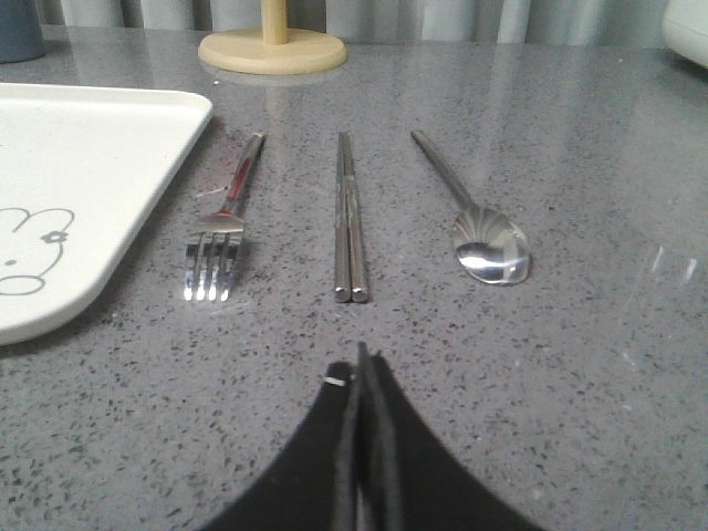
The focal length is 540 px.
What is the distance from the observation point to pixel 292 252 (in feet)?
0.845

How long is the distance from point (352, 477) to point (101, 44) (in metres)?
0.610

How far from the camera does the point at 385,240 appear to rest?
0.883ft

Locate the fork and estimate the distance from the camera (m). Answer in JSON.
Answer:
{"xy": [224, 227], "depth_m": 0.249}

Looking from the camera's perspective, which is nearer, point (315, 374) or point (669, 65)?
point (315, 374)

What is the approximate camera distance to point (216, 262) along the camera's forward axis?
241 mm

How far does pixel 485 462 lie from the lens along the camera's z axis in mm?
166

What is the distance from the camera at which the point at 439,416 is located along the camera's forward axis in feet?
0.590

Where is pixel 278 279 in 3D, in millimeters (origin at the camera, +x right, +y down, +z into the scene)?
(-32, 12, 240)

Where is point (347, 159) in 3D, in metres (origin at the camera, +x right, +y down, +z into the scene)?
(-0.002, -0.059, 0.346)

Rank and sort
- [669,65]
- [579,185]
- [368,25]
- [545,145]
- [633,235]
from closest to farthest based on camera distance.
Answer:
1. [633,235]
2. [579,185]
3. [545,145]
4. [669,65]
5. [368,25]

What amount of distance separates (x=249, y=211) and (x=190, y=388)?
0.124 metres

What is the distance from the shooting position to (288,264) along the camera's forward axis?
25.0 cm

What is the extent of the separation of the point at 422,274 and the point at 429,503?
18.3cm

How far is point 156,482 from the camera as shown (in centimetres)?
15.7

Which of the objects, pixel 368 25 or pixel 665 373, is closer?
pixel 665 373

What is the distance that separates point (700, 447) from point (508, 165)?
0.212 metres

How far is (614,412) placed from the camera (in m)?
0.184
